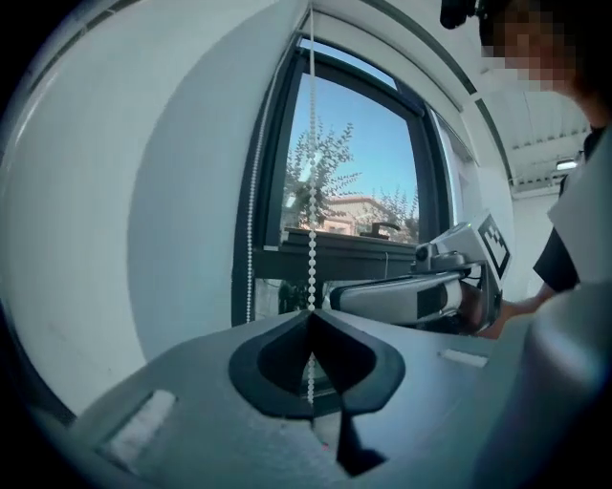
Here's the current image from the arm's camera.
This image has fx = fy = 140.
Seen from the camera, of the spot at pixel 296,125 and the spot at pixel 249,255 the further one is the spot at pixel 296,125.
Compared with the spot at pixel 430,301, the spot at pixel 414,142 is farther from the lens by 0.480 metres.
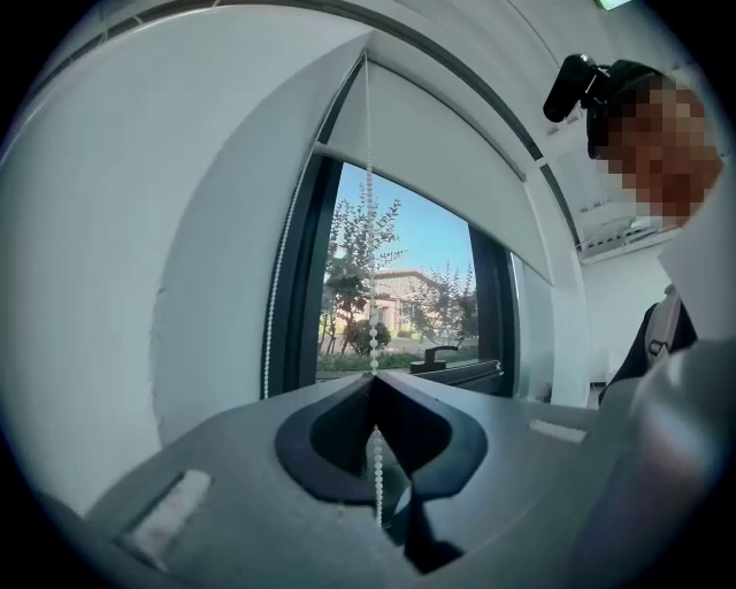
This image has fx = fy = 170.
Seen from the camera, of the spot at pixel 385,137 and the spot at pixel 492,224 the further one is the spot at pixel 492,224.
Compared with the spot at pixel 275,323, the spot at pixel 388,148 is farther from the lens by 0.105 metres.
